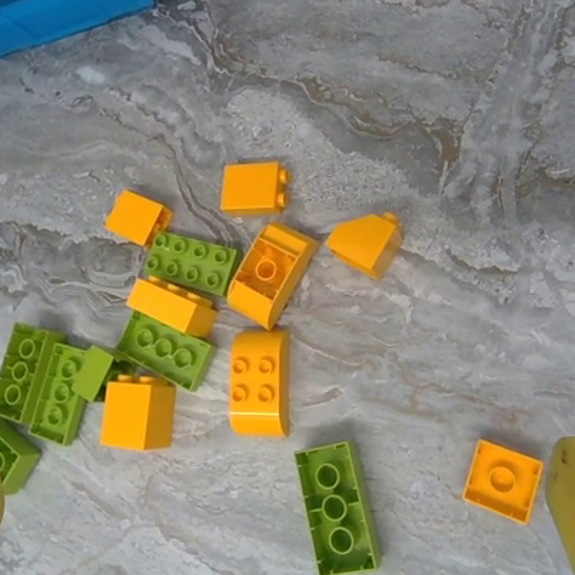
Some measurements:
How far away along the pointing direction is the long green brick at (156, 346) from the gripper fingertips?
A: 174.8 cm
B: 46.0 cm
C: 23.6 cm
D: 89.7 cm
C
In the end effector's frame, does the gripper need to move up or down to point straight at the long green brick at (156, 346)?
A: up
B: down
B
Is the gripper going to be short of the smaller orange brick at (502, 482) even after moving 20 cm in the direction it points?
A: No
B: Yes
A
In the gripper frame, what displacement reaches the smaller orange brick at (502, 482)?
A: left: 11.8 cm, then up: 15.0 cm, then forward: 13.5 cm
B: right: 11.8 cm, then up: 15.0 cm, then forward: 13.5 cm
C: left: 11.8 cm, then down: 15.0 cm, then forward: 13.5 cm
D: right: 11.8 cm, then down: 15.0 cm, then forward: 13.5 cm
D
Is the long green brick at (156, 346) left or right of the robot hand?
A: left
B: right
A
